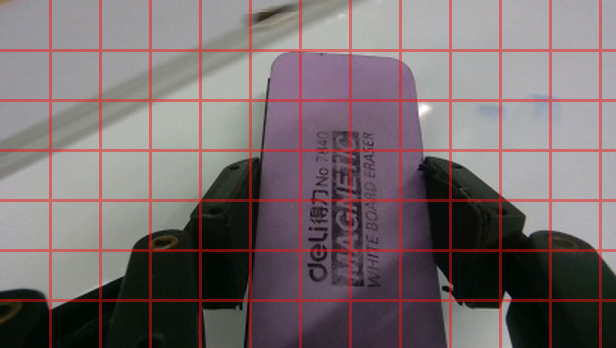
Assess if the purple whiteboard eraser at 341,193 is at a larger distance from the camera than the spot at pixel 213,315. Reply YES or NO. NO
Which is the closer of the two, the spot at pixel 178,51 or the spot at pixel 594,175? the spot at pixel 594,175
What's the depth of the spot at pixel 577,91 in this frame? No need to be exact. 14 cm
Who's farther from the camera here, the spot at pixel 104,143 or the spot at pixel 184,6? the spot at pixel 184,6
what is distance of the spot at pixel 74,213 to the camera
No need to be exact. 13 cm
